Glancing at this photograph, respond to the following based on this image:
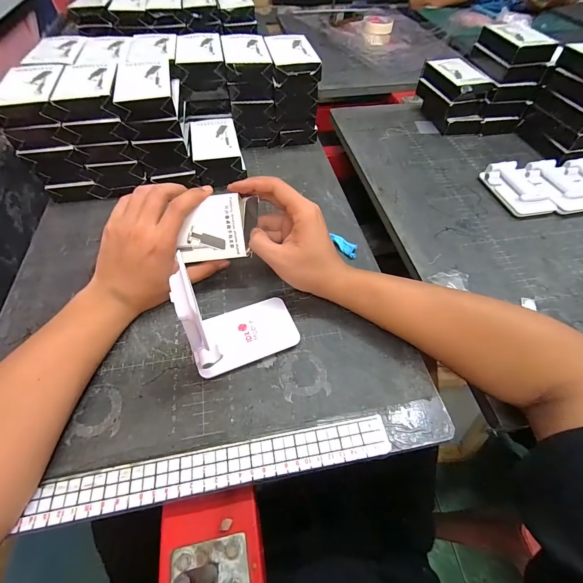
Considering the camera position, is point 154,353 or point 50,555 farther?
point 50,555

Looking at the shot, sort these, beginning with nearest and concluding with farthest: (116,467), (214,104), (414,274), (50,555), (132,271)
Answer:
(116,467)
(132,271)
(414,274)
(214,104)
(50,555)

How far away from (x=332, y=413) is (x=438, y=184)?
1.340ft

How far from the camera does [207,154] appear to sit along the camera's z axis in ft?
1.501

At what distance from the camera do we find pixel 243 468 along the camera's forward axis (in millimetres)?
265

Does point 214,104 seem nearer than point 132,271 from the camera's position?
No

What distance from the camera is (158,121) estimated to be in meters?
0.410

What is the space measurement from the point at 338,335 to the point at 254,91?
0.405 m

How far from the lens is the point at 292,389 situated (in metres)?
0.306

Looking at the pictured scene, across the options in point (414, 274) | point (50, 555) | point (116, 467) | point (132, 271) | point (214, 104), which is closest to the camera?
point (116, 467)

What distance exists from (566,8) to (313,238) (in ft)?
5.694

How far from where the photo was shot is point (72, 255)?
40.5 cm

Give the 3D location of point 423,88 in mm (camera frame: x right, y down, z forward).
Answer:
(264, -406, 623)

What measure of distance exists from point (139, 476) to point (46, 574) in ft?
1.947

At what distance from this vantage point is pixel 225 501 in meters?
0.264

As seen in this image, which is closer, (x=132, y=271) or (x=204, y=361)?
(x=204, y=361)

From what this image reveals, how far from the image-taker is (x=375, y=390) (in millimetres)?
304

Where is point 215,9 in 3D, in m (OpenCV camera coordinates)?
(-0.155, -0.574, 0.632)

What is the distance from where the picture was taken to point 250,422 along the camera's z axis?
0.287 meters

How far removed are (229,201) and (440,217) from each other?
0.310 metres

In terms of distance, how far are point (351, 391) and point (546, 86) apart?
2.079 ft

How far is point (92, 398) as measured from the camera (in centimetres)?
29.7

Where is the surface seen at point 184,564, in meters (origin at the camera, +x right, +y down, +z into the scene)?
(-0.084, 0.212, 0.242)
